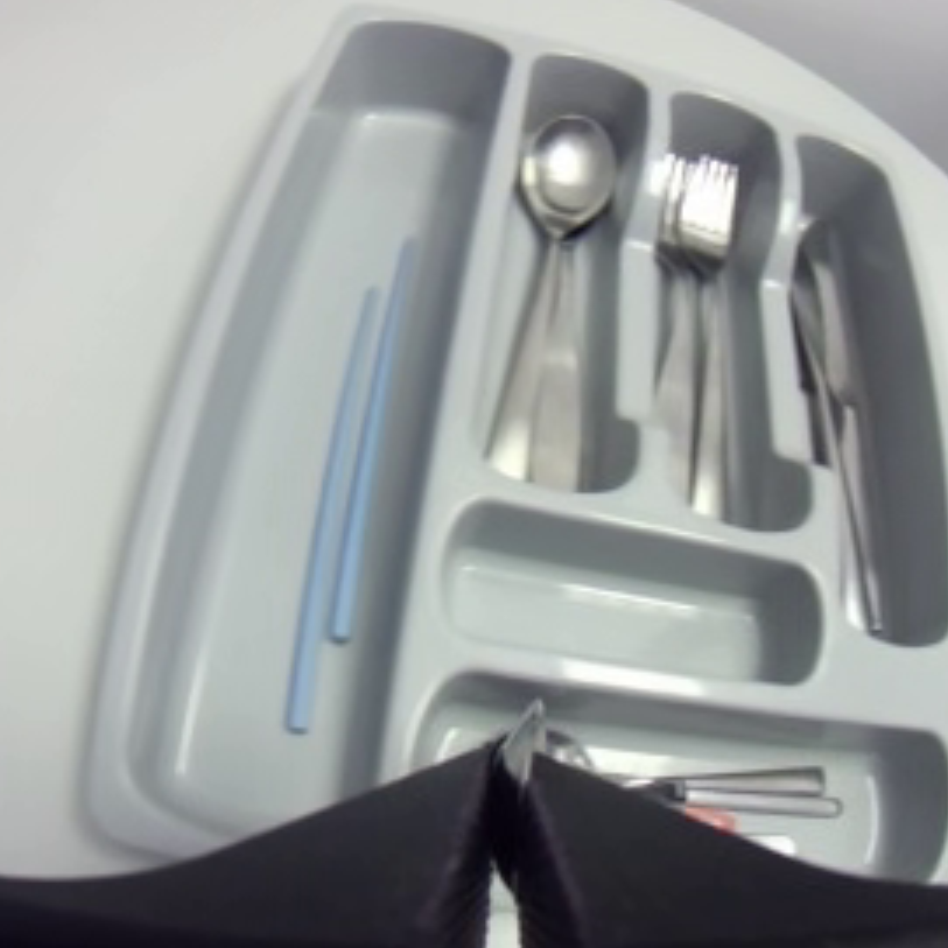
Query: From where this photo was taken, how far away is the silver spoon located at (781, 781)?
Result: 0.266 m
